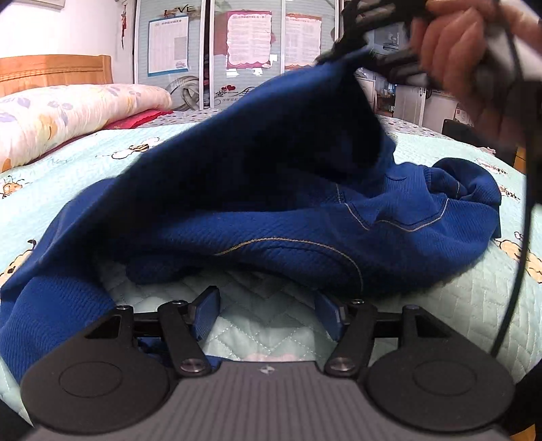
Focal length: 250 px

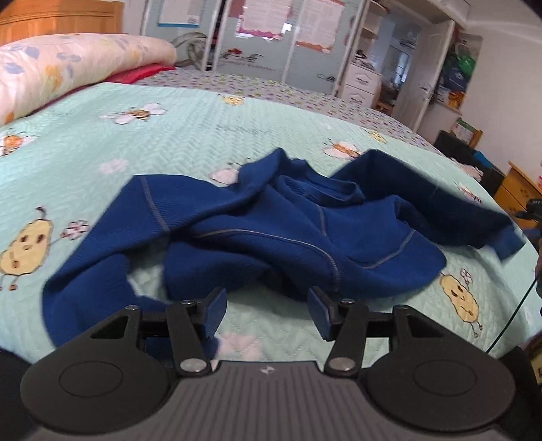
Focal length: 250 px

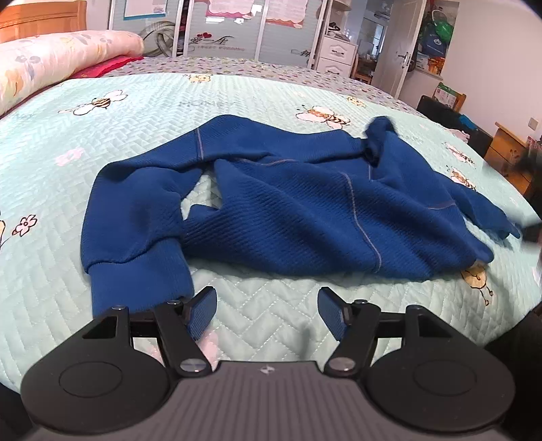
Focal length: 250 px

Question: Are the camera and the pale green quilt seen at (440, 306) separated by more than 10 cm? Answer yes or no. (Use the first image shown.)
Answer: Yes

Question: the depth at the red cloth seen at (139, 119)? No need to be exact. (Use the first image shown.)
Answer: About 107 cm from the camera.

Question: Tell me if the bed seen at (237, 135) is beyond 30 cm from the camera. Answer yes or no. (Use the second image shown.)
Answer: Yes

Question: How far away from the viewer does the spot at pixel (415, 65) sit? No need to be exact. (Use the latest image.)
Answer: Its depth is about 214 cm.

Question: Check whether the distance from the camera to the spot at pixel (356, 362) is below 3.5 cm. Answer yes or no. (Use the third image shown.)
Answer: No

